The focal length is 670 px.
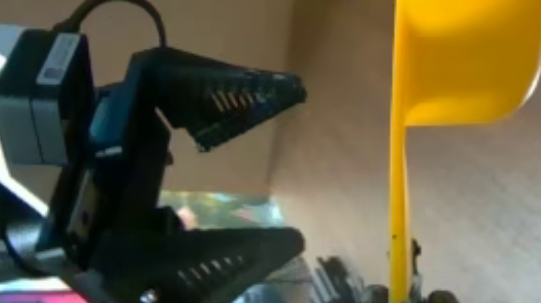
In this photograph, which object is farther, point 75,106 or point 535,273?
point 535,273

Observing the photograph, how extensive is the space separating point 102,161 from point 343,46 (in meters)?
0.504

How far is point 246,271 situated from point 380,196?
1.251ft

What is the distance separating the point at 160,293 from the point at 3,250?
0.268 feet

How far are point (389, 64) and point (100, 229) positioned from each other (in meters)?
0.399

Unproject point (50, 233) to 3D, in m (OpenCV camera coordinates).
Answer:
(-0.086, 0.032, 0.303)

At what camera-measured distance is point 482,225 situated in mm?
471

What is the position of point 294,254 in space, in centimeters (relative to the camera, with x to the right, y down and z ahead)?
(1.2, 4.3, 29.4)

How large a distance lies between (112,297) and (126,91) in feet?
0.349

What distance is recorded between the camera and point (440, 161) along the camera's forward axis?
0.540 meters

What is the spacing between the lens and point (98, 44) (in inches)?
39.35

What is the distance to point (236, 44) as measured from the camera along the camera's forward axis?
1.030m

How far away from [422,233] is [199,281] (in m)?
0.307

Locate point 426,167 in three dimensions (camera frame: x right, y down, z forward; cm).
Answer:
(13.4, 1.5, 56.6)

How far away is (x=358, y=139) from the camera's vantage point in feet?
2.387

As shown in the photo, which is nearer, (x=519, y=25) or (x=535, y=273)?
(x=519, y=25)

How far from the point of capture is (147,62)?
0.360m

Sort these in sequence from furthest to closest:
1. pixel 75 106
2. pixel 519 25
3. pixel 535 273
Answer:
pixel 535 273 → pixel 75 106 → pixel 519 25

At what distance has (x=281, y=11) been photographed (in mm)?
1020

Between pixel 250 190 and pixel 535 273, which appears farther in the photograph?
pixel 250 190

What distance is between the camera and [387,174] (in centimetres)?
64.6

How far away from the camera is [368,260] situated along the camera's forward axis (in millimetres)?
685

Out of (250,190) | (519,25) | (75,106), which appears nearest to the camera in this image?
(519,25)
